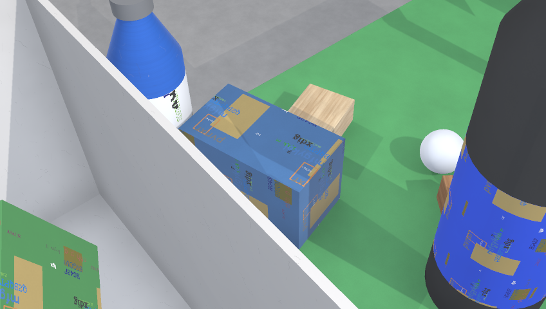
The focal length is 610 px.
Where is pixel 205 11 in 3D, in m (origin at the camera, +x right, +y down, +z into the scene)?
(-0.250, -0.528, 2.244)

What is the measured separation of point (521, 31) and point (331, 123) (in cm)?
27.2

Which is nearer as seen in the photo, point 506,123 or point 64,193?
point 506,123

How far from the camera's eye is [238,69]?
201.7 centimetres

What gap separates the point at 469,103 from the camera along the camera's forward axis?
61.3 centimetres

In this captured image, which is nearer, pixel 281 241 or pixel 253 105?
pixel 281 241

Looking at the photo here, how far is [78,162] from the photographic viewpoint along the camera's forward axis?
504 millimetres

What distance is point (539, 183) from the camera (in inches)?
12.71

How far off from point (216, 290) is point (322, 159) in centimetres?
14.2

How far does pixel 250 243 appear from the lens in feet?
0.896

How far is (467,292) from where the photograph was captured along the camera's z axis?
0.422 metres

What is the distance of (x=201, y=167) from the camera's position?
274 millimetres

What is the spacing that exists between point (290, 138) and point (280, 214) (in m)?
0.061

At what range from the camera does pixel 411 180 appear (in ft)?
1.798

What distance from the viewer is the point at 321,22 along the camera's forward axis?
2178 millimetres

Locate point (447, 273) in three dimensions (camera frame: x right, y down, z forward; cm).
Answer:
(12.3, 8.4, 43.0)

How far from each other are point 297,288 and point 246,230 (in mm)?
34

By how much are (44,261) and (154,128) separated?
0.081 m

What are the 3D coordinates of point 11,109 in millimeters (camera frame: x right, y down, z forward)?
(-186, -32, 433)

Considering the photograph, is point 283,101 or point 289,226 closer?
point 289,226

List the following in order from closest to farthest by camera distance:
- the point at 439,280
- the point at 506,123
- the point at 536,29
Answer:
the point at 536,29 < the point at 506,123 < the point at 439,280

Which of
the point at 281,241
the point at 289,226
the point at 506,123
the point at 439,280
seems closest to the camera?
the point at 281,241

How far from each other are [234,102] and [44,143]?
0.503ft
